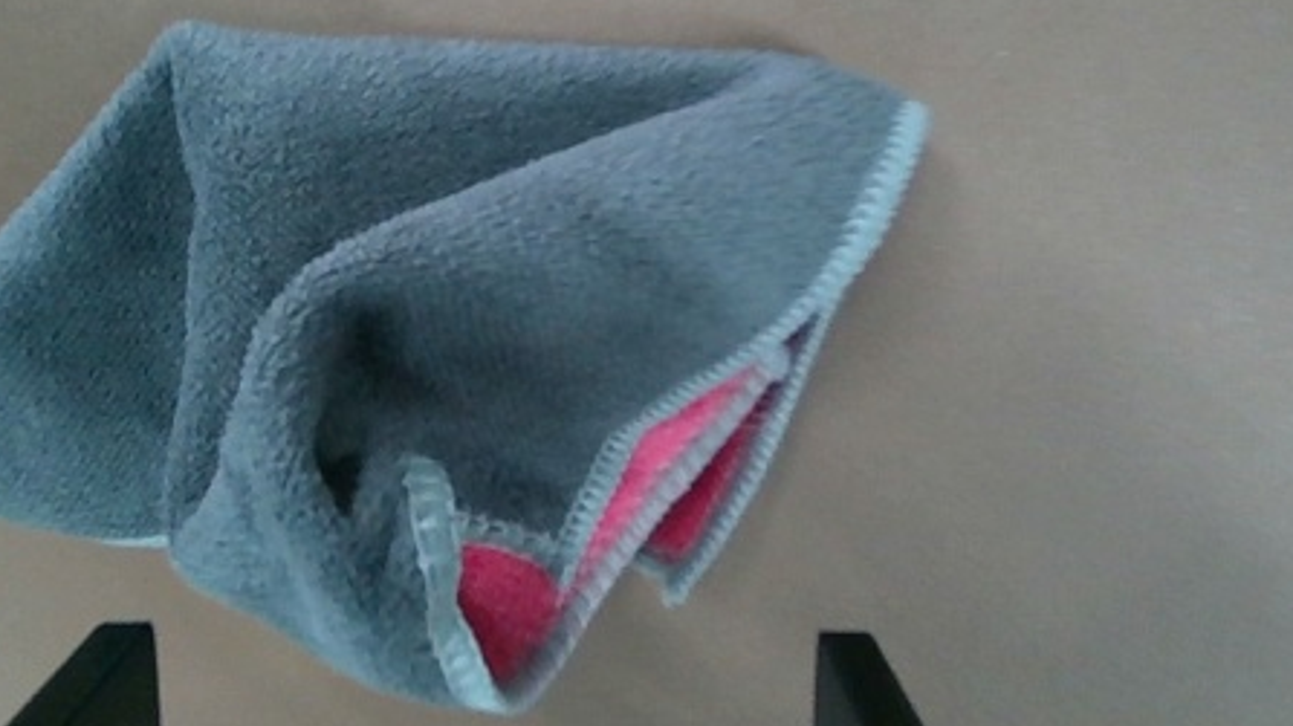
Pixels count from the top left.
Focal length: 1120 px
Query: the towel at x=420, y=334 or the pink underside at x=510, y=594 nearer to camera
Result: The towel, I think.
Query: For a two-finger grasp, how wide is the towel at x=420, y=334?
Result: Probably around 14.6 cm.
